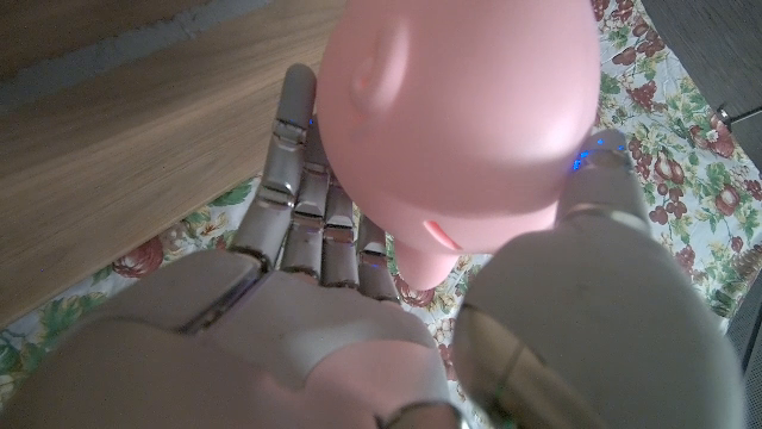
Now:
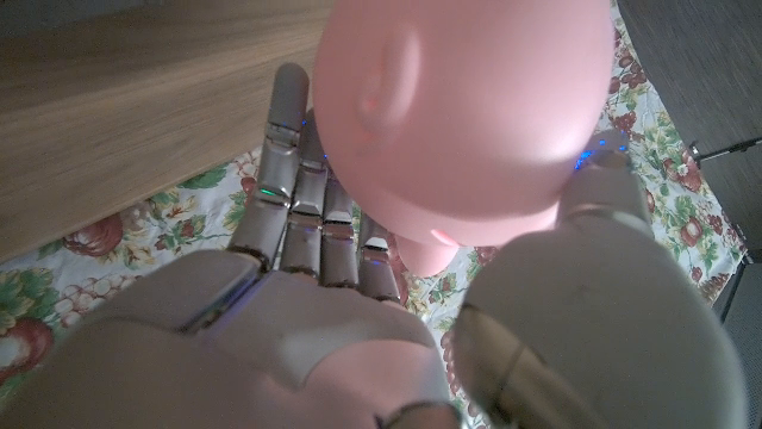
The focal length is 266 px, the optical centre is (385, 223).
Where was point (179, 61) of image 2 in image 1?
[207, 88]
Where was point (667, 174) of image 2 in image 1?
[695, 142]
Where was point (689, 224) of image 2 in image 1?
[725, 192]
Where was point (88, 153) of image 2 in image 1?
[133, 182]
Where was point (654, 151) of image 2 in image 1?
[679, 120]
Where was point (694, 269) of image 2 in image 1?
[734, 239]
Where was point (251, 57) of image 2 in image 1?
[271, 76]
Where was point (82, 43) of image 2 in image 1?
[127, 83]
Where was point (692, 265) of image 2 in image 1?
[731, 235]
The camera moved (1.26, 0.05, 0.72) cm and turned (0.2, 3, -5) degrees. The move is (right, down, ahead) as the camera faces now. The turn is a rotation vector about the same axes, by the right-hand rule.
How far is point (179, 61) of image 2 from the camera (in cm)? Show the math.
Match in image 1: (207, 88)
Lens distortion: small, but non-square pixels can throw off triangulation
Depth by eye ≈ 23.2 cm
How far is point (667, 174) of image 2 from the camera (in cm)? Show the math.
Match in image 1: (695, 142)
Lens distortion: small
With the camera's turn undone = (695, 142) rotated by (-0.2, -3, 5) degrees = (669, 173)
Parallax in x = 669 - 667 = 2 px, too small to triangulate
Depth by eye ≈ 73.3 cm
